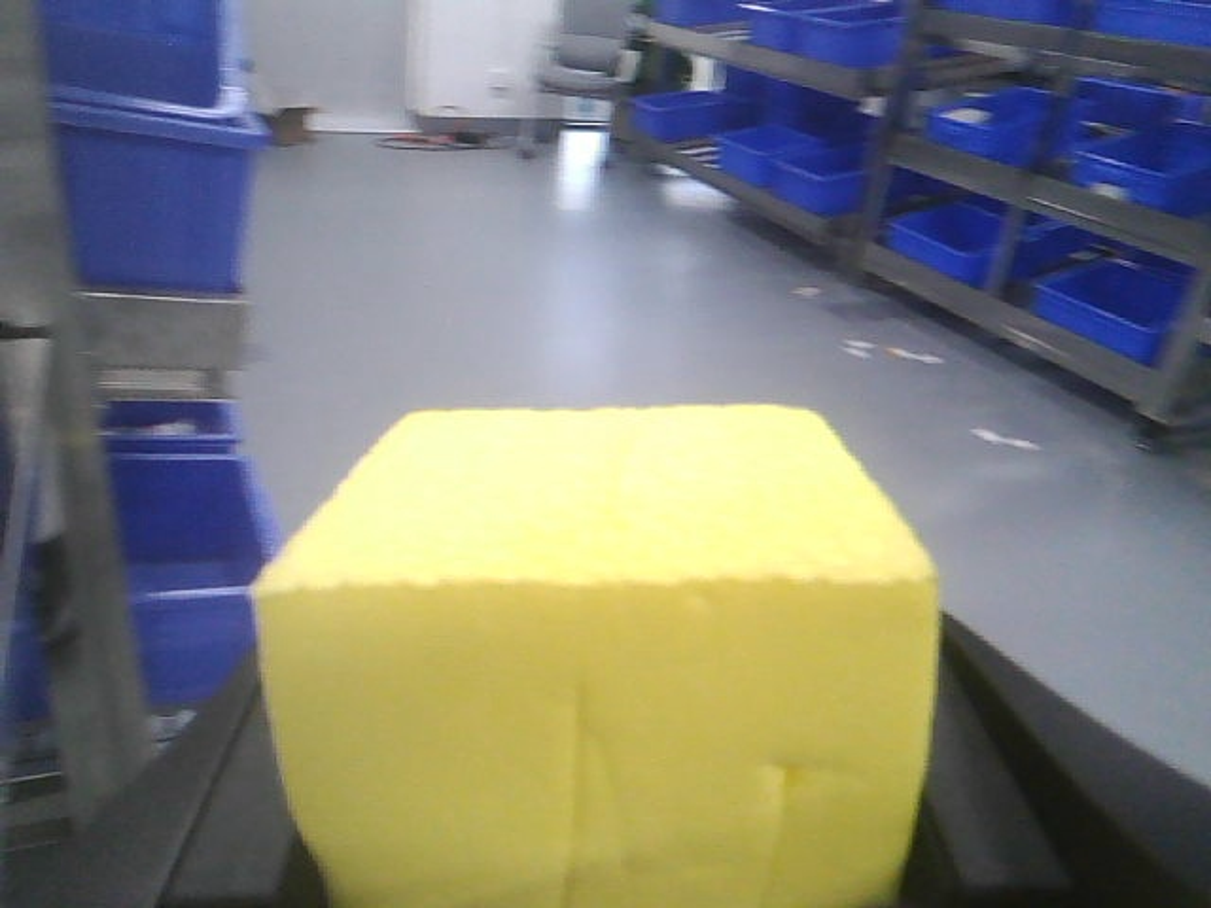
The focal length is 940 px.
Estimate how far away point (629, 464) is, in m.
0.090
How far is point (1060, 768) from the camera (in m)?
0.077
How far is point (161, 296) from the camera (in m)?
0.814
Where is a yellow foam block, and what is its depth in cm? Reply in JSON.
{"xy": [596, 568], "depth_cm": 7.4}
